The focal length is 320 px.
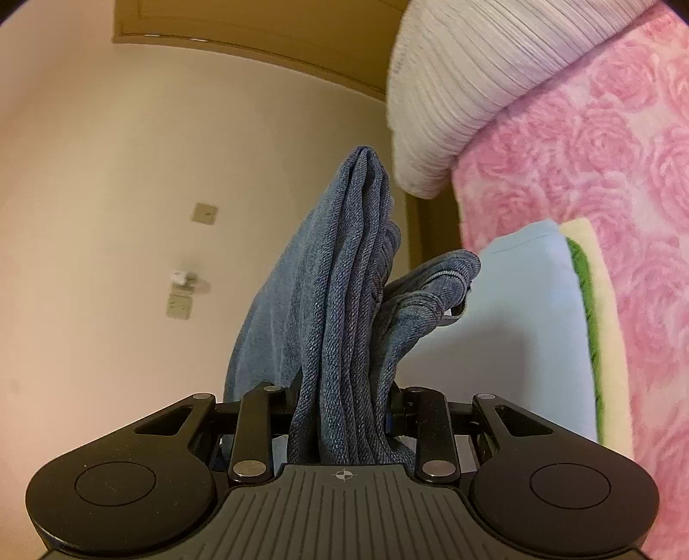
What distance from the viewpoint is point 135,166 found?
112.2cm

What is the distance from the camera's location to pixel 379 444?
0.307 ft

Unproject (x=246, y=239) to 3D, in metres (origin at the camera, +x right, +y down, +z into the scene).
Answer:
(-0.409, -0.244, 1.272)

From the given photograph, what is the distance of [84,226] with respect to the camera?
98.4 cm

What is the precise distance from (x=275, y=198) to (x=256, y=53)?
36.89 inches

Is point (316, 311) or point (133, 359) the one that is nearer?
point (316, 311)

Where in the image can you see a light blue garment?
(516, 327)

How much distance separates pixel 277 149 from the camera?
1457 millimetres

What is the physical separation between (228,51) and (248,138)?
24.84 inches

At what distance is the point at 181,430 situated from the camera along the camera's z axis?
67mm

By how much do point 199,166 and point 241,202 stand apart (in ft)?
0.916

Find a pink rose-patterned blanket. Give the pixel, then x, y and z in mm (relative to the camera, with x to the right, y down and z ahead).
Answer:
(603, 150), at (291, -167, 246)

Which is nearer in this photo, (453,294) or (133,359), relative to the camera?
(453,294)

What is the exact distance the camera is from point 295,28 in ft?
3.961

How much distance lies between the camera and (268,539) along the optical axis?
0.039 m

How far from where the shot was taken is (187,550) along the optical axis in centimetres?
3.4

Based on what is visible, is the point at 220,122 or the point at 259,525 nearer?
the point at 259,525

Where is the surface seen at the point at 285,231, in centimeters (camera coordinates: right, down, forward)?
(-25.7, -28.7, 134.8)

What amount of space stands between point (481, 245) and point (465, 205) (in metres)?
0.080
